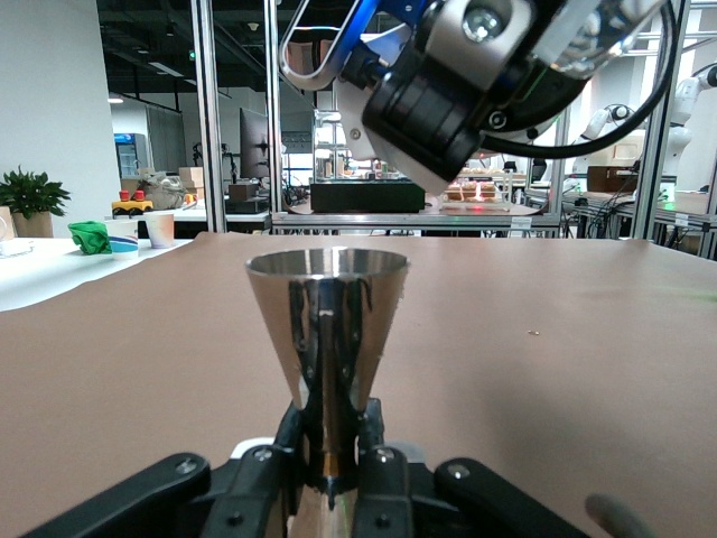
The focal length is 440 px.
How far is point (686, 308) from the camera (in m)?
0.588
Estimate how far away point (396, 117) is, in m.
0.207
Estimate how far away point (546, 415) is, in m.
0.337
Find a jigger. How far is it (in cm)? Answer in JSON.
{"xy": [327, 299], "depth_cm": 10.7}
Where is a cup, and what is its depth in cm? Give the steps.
Pixel: (120, 230)
Opposite edges: (110, 240), (136, 239)
Span in the image = √((136 − 110)² + (240 − 239)²) = 26 px
Physical span ≈ 5.9 cm
Distance from the camera = focal length × physical span / span in the image = 440 × 5.9 / 26 = 99.8 cm
